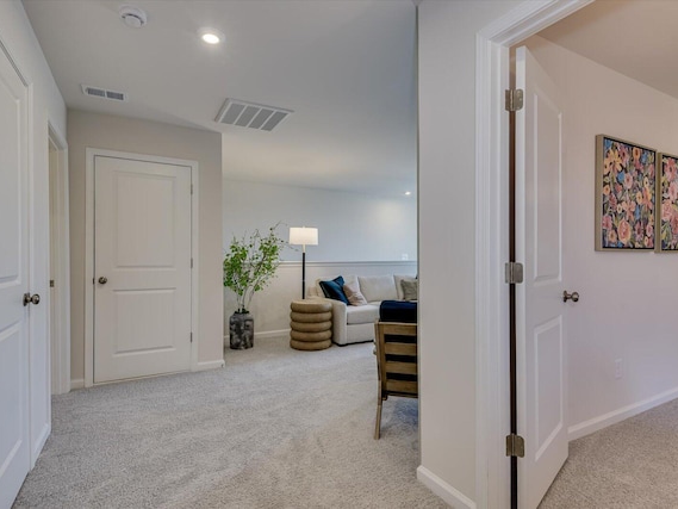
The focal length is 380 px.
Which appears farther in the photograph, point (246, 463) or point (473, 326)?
point (246, 463)

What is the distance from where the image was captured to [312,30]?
2.04m

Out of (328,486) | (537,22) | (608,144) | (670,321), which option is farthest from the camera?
(670,321)

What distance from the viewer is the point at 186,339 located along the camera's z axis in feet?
11.7

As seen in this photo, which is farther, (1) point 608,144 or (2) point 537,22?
(1) point 608,144

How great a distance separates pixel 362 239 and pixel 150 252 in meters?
3.87

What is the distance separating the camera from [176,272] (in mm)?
3514

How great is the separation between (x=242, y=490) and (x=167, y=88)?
260 centimetres

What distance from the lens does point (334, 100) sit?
115 inches

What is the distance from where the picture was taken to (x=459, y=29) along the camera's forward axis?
1.62 metres

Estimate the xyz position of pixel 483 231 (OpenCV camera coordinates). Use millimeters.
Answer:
(565, -89, 1517)

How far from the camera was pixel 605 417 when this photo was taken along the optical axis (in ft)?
7.94

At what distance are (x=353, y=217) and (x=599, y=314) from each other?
14.7 ft

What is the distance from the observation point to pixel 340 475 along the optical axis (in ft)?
6.17

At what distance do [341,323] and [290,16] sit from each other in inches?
137

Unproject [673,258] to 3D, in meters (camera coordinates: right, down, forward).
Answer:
(2.43, 0.03, 2.85)

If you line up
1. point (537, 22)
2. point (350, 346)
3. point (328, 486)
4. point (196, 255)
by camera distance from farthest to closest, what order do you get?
point (350, 346)
point (196, 255)
point (328, 486)
point (537, 22)

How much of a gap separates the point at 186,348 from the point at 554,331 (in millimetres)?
3057

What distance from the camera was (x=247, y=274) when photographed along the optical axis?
15.5ft

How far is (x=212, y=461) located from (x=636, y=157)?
3.19 metres

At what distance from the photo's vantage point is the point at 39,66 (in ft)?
7.10

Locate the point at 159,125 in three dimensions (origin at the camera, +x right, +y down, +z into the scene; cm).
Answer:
(-164, -117, 342)
